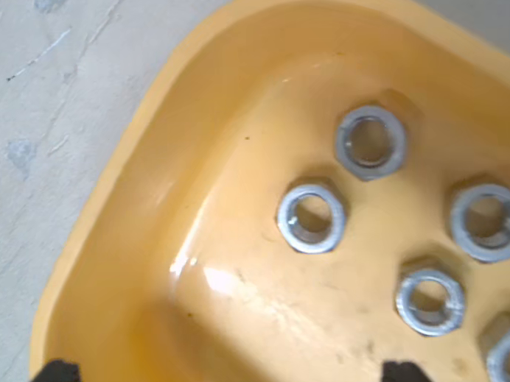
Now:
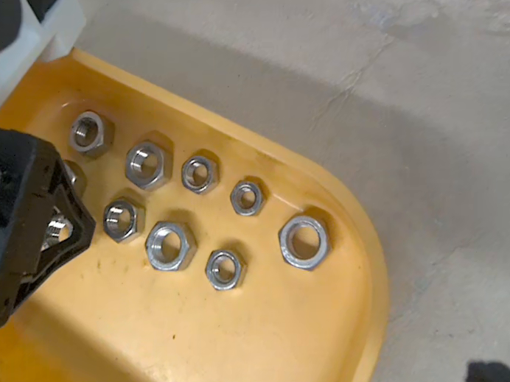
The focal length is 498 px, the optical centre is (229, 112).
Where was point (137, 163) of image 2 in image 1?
[459, 206]
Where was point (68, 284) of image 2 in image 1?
[309, 356]
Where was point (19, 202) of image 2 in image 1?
out of view
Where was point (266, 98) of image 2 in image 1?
out of view
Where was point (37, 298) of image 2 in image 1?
[256, 364]
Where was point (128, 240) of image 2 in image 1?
[431, 323]
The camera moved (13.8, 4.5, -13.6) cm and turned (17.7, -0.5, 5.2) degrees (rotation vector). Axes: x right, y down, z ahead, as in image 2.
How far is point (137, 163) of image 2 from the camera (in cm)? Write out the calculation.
In image 1: (459, 206)
Lens distortion: small, but non-square pixels can throw off triangulation
Depth by eye ≈ 28.9 cm
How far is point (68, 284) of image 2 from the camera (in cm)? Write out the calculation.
In image 1: (309, 356)
Lens distortion: small, but non-square pixels can throw off triangulation
Depth by eye ≈ 29.4 cm
